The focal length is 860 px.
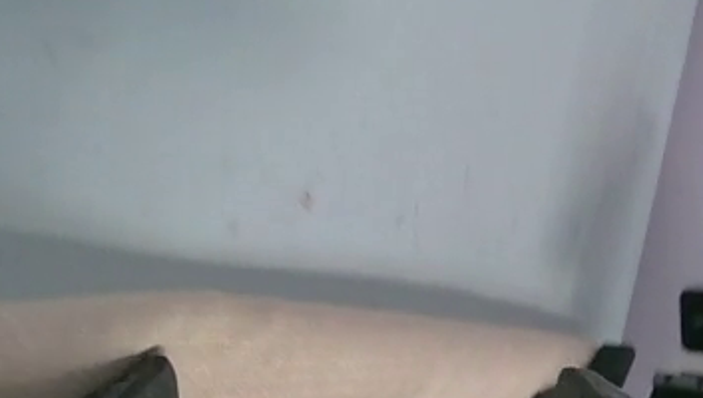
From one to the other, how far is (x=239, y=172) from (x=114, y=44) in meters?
0.041

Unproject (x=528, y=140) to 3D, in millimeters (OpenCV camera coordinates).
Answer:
(70, -22, 339)

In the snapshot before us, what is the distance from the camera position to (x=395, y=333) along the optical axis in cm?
24.7

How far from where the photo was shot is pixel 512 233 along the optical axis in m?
0.346

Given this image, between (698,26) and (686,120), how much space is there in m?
0.079

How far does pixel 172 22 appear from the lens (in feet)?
0.464

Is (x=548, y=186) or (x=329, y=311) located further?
(x=548, y=186)

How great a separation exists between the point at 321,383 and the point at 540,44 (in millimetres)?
176

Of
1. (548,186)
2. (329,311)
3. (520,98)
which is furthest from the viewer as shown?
(548,186)

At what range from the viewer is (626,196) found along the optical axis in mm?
575

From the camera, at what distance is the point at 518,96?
1.041 feet

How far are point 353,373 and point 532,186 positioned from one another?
0.160 metres

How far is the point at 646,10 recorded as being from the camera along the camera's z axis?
19.84 inches

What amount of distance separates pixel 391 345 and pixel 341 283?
41 mm

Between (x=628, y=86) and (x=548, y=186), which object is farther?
(x=628, y=86)

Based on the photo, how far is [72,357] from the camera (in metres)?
0.131

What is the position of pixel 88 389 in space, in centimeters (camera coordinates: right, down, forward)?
(-4.2, 3.0, 13.4)

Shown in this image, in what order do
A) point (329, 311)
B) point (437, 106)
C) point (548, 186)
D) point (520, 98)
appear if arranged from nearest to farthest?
point (329, 311) < point (437, 106) < point (520, 98) < point (548, 186)

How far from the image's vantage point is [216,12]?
0.151m

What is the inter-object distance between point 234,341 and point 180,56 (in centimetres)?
5.8

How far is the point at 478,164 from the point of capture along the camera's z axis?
29.2 centimetres

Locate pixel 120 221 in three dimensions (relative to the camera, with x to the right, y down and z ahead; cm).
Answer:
(-3.7, 0.4, 13.8)
